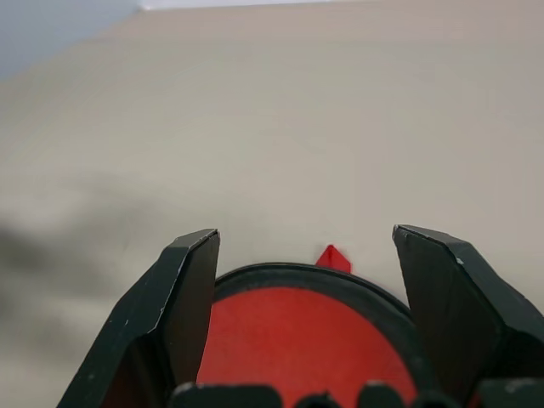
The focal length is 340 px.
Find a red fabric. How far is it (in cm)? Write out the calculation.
Location: (331, 258)
Opposite edges: (321, 254), (348, 261)
Apparent span = √((348 − 321)² + (261 − 254)²) = 28 px
Real span ≈ 1.7 cm
Distance = focal length × real span ÷ apparent span = 340 × 1.7 ÷ 28 = 20.6 cm
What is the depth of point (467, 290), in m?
0.07
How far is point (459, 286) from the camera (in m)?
0.07
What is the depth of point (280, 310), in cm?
19.3
